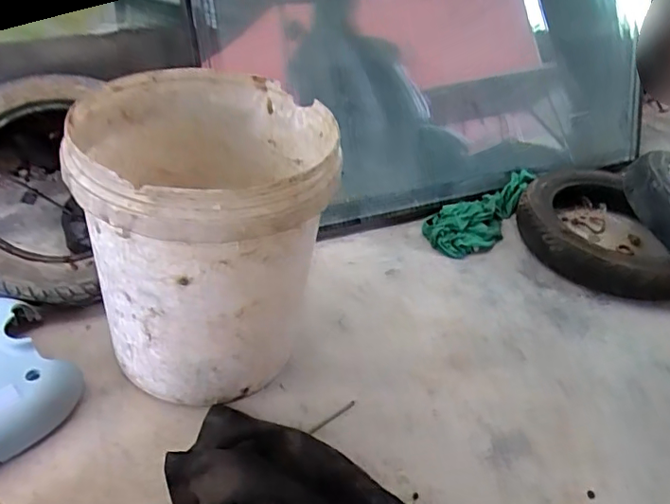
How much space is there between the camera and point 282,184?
0.538 meters

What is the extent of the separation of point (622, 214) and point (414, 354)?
673mm

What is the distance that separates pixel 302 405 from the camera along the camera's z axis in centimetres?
76.5

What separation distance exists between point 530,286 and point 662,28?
1440 mm

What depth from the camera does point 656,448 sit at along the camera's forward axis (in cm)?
76.6

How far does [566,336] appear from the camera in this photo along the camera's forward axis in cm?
93.0

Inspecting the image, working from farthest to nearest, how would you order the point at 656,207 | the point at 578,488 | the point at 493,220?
the point at 493,220 → the point at 656,207 → the point at 578,488

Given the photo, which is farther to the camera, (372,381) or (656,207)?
(656,207)

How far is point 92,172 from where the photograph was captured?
526 millimetres

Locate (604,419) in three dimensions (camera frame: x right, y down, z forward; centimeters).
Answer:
(39.0, 24.2, 79.0)

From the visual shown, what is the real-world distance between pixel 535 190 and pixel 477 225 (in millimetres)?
176

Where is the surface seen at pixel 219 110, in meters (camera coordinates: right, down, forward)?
(-0.164, -0.200, 0.771)

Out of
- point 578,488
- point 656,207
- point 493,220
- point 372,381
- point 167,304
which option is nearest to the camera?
point 167,304

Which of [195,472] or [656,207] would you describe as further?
[656,207]

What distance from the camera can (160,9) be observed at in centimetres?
92.7

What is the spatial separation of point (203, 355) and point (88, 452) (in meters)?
0.196

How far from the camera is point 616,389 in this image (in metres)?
0.838

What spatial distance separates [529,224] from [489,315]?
0.250 m

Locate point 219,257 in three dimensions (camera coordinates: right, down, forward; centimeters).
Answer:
(-11.9, 0.5, 55.9)

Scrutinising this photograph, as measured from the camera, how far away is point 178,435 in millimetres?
698

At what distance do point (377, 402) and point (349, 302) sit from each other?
0.203 metres

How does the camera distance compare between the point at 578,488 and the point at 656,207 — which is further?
the point at 656,207

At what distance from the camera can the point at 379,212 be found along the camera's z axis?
3.685 feet
